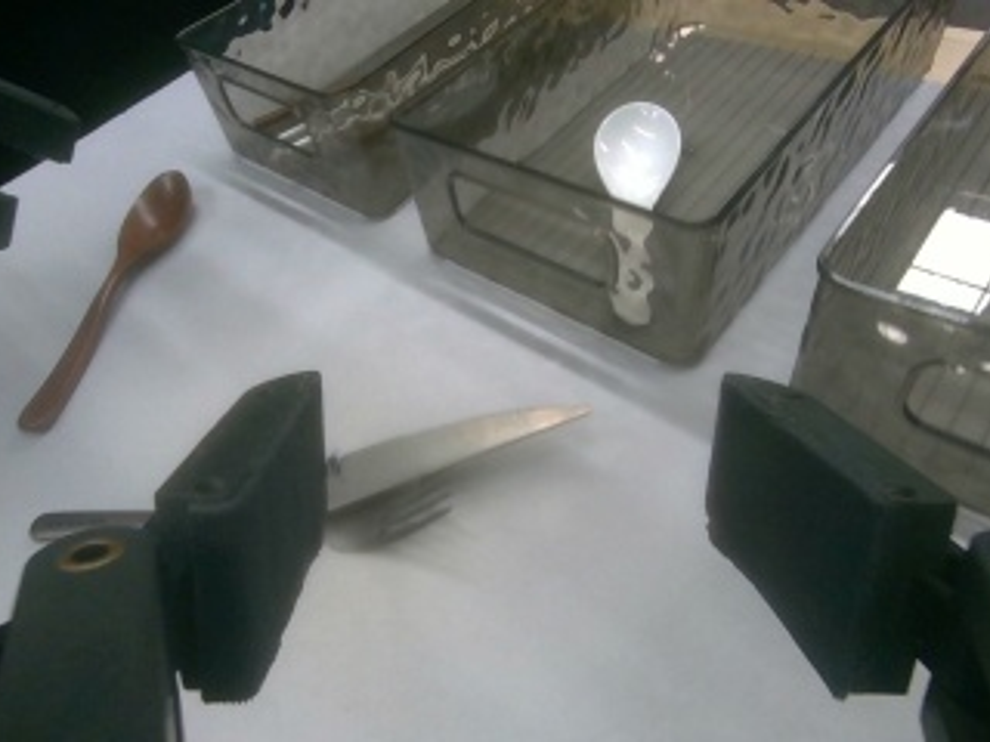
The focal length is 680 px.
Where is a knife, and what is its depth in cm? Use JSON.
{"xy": [369, 471], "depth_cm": 25.2}
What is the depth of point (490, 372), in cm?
29.1
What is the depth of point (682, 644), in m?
0.210
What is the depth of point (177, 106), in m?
0.498
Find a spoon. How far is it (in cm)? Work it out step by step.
Position in the image: (156, 224)
Endpoints: (19, 425), (184, 178)
Size in pixels = √((184 - 19)² + (425 - 178)²) = 297 px
Physical size ≈ 16.8 cm
Distance = focal length · physical size / size in pixels = 680 · 16.8 / 297 = 38.5 cm
